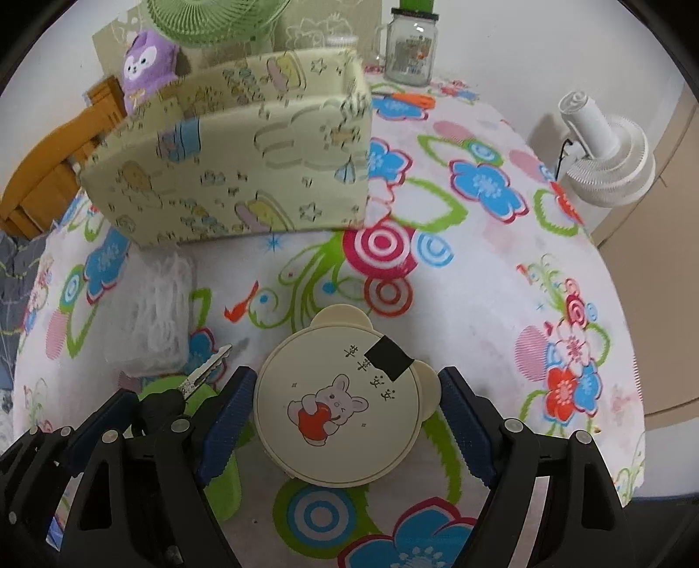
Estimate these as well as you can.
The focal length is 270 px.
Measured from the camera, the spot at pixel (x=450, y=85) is 338 mm away.
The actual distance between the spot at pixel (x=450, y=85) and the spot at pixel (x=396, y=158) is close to 304 mm.
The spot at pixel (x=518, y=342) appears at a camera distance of 148 mm.
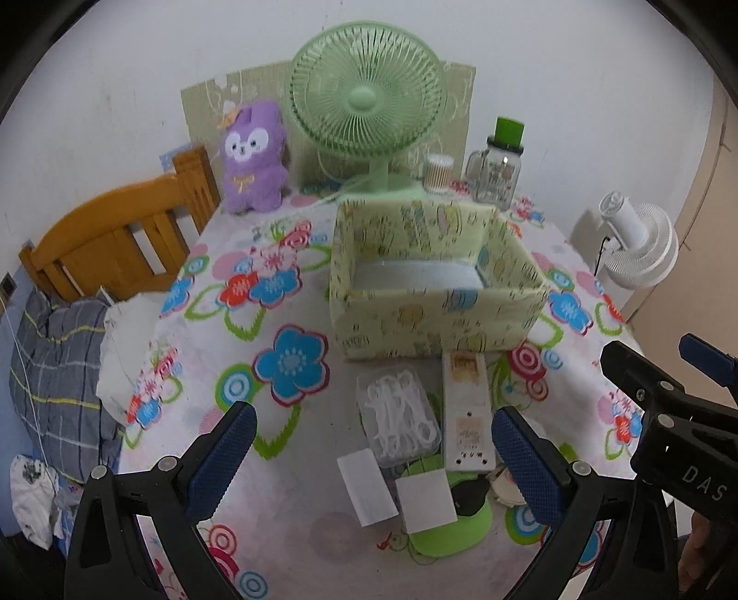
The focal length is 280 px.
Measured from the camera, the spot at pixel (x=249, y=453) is 226 mm away.
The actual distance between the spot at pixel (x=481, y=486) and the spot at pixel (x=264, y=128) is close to 600 mm.
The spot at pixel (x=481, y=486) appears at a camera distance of 197 mm.
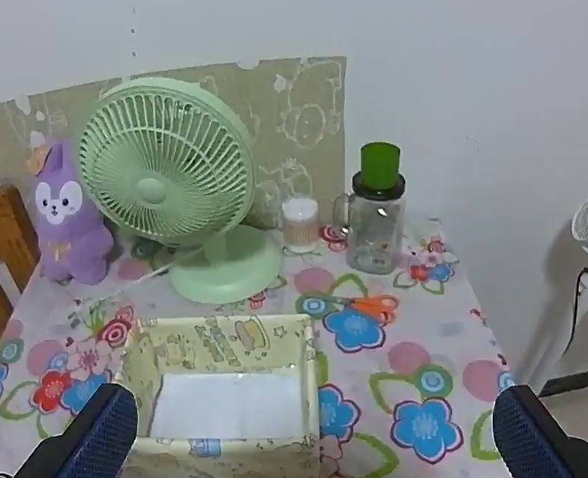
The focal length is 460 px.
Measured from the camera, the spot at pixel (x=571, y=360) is 1157 mm away.
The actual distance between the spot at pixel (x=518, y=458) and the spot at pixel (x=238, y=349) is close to 431 mm.
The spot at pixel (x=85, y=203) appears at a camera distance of 647 mm.
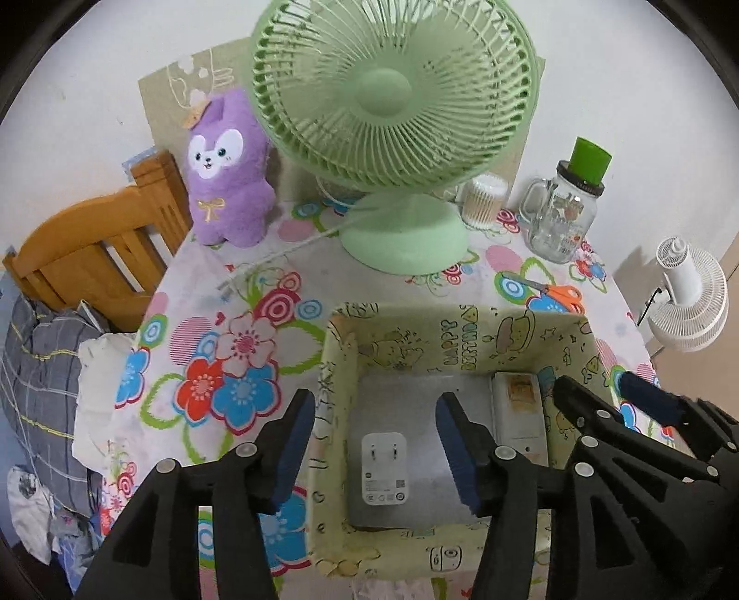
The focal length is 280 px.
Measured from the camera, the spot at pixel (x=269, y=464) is 71 mm away.
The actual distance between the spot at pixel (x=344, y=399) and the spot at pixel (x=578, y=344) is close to 183 mm.
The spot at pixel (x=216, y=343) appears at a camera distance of 274 mm.
